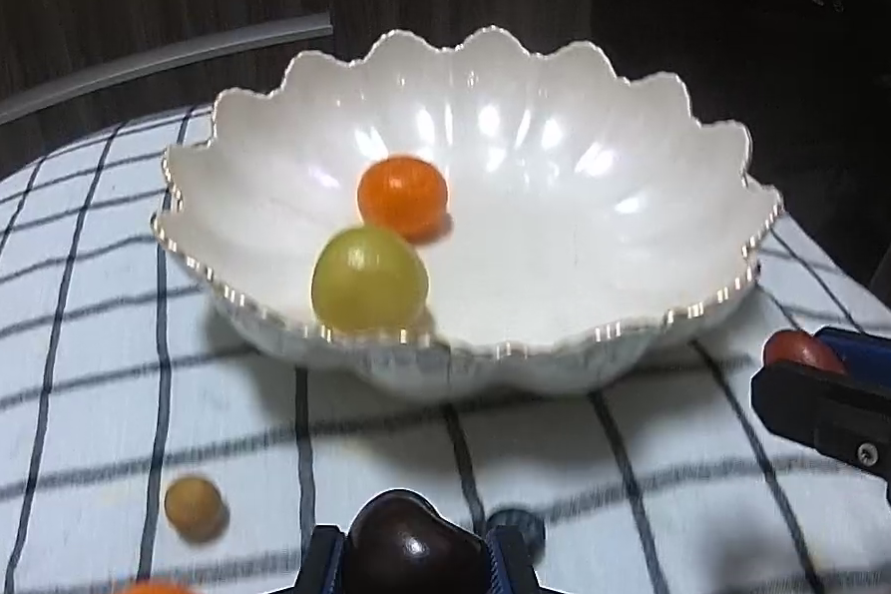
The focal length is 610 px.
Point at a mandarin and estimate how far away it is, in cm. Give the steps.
Location: (403, 196)
Endpoints: (361, 175), (448, 216)
Size in pixels = √((448 - 361)² + (216 - 175)²) = 96 px
True size ≈ 4.7 cm
Depth = focal length × true size / size in pixels = 610 × 4.7 / 96 = 29.9 cm
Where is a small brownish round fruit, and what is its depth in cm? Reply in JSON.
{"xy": [195, 507], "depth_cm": 20.3}
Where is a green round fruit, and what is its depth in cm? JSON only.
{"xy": [367, 288], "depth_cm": 22.9}
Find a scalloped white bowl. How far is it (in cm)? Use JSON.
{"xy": [672, 328], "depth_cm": 19.6}
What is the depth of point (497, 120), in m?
0.355
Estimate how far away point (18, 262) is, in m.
0.321
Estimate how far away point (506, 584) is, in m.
0.098
